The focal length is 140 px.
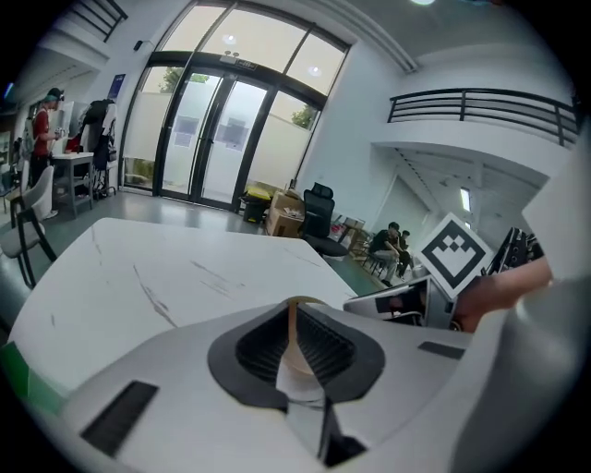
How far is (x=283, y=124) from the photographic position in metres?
2.135

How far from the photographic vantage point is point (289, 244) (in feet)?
1.606

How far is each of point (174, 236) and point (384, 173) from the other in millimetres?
3884

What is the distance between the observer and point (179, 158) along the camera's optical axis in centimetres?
185.6

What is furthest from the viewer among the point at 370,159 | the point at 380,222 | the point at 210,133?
the point at 380,222

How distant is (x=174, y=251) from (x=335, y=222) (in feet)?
8.506

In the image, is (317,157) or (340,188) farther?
(340,188)

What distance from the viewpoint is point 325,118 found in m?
2.016

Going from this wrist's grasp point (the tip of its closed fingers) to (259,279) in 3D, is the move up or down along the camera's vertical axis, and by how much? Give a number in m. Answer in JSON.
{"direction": "down", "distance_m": 0.042}

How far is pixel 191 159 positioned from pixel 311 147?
2.151 m

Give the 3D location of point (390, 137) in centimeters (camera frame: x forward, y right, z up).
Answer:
(197.8, 181.4, 184.6)

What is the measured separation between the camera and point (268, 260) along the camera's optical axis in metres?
0.360

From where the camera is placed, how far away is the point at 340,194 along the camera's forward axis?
2778 mm

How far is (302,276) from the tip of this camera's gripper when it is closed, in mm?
246

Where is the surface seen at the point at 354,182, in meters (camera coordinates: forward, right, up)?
(2.740, 1.300, 1.136)

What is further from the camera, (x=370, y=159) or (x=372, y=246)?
(x=372, y=246)

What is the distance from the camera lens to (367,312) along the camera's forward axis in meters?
0.159

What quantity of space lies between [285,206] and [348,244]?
1.263 metres

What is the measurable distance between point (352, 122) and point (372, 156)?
87.0 centimetres

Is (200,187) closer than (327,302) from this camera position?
No

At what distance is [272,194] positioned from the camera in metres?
2.664

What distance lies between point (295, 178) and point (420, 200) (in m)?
4.430

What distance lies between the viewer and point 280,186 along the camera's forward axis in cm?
266.1

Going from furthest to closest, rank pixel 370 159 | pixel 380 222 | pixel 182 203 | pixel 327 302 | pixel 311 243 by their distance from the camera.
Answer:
pixel 380 222, pixel 370 159, pixel 182 203, pixel 311 243, pixel 327 302

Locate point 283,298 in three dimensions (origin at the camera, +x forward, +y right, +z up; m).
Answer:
(0.261, -0.020, -0.126)

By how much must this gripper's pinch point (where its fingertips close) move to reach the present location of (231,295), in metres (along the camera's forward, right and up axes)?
(0.115, -0.118, -0.053)

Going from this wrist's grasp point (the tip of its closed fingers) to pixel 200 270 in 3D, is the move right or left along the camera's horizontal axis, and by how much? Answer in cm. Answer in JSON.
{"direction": "left", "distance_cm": 19.2}
